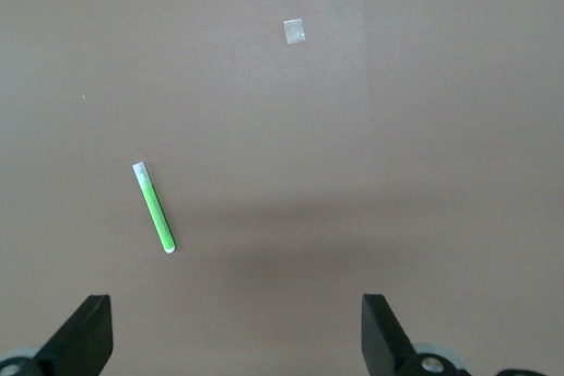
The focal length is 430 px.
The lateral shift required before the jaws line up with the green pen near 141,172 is 6 in to the left.
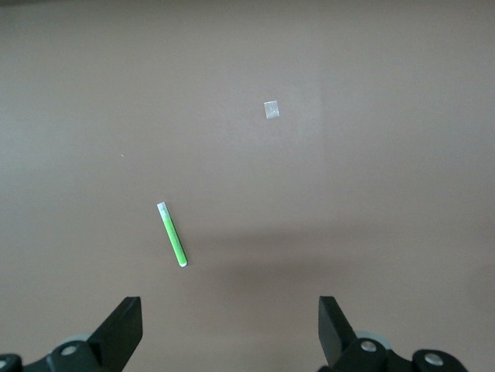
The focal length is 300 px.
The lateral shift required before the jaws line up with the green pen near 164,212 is 6 in to the left.
